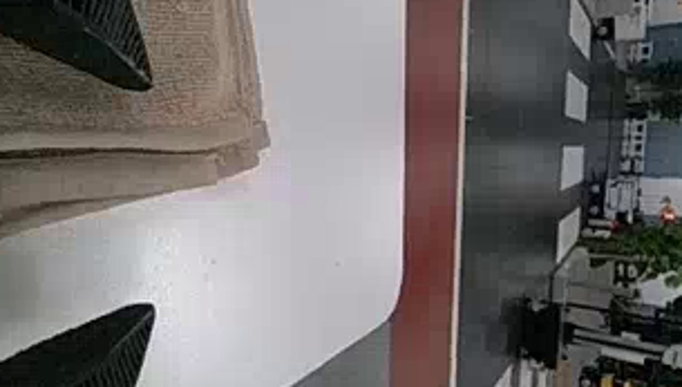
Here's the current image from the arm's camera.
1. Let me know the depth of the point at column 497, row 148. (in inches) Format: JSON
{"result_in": 141}
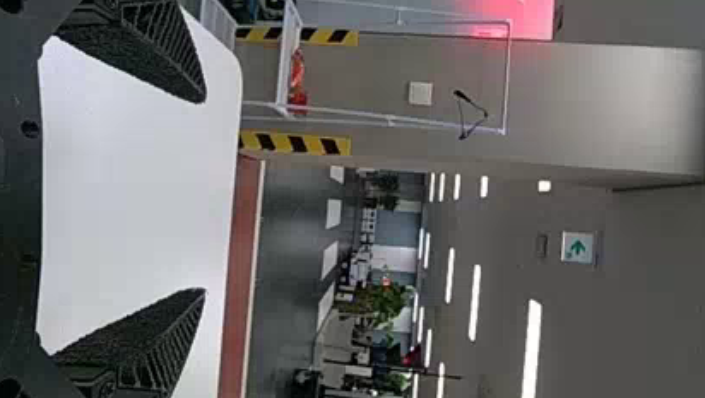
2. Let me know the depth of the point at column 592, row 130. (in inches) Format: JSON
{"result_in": 77}
